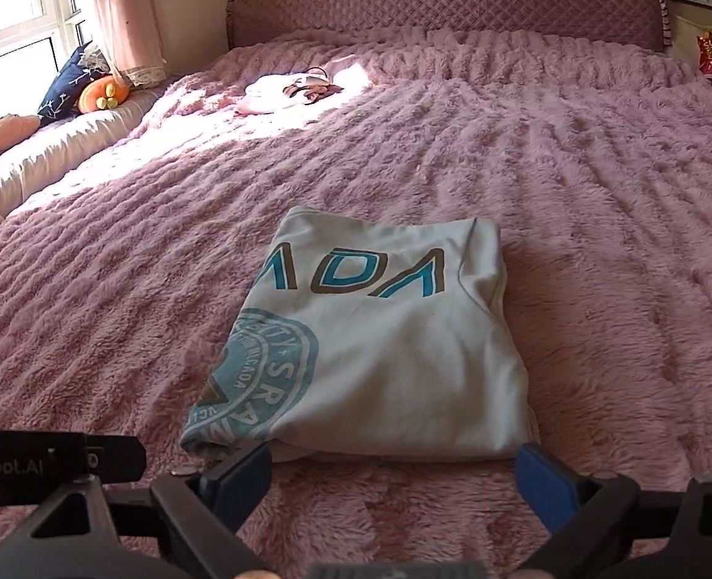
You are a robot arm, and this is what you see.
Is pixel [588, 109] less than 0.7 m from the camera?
no
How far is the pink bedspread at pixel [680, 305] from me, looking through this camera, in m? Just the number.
0.366
